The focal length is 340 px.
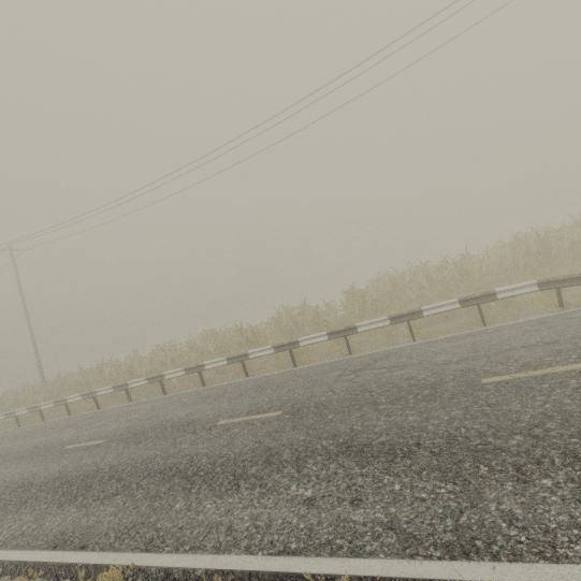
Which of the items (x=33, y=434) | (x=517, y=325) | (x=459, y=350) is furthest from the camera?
(x=33, y=434)

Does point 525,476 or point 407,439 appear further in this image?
point 407,439

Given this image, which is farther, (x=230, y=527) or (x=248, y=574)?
(x=230, y=527)

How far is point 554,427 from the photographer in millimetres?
4495

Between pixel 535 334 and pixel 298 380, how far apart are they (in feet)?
19.1

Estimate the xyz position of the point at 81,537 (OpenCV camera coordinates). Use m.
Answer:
(-3.42, 4.03, 5.61)

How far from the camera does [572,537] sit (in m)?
3.14

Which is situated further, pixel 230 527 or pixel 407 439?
pixel 407 439

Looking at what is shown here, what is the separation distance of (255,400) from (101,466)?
12.8 ft

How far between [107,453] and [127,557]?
4.72 meters

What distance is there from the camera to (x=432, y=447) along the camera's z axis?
4.91m

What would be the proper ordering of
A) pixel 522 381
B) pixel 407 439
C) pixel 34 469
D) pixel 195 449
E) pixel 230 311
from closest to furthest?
1. pixel 407 439
2. pixel 522 381
3. pixel 195 449
4. pixel 34 469
5. pixel 230 311

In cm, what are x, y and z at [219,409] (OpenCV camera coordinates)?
(-195, 327, 941)

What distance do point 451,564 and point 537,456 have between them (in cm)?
175

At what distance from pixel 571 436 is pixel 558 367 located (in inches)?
78.3

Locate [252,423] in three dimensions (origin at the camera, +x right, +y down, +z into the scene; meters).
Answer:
(-0.85, 2.98, 7.69)

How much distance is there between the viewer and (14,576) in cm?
538

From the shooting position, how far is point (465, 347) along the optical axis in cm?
825

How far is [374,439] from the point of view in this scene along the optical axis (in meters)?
5.54

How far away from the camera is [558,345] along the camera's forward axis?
672cm
